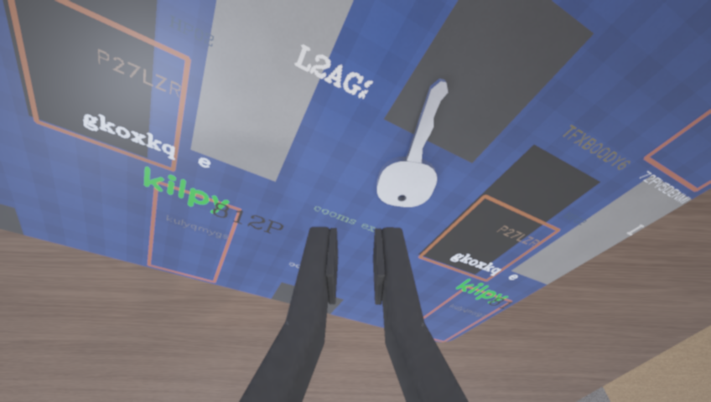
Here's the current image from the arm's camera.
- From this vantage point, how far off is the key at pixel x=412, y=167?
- 0.120 meters
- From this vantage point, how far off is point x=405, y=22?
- 0.090 meters
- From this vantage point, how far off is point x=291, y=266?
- 0.171 meters
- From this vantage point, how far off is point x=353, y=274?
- 0.175 meters
